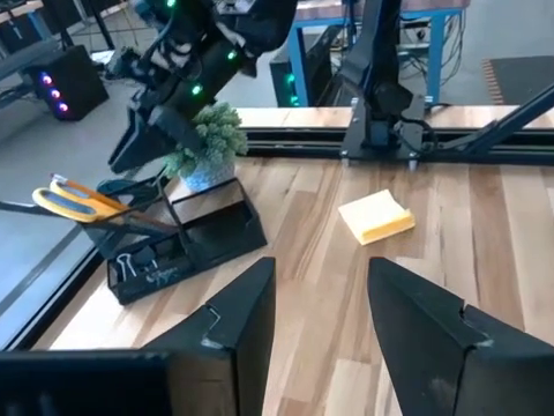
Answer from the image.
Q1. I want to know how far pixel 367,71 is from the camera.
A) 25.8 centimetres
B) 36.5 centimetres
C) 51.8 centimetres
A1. C)

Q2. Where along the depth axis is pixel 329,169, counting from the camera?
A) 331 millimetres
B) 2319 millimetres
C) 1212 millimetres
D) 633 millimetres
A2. D)

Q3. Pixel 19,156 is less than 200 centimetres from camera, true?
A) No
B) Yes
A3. A)

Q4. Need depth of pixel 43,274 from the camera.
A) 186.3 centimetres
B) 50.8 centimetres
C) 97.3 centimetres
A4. A)

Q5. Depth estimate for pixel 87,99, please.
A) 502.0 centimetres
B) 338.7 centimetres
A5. B)

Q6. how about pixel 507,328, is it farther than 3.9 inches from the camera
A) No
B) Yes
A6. A)

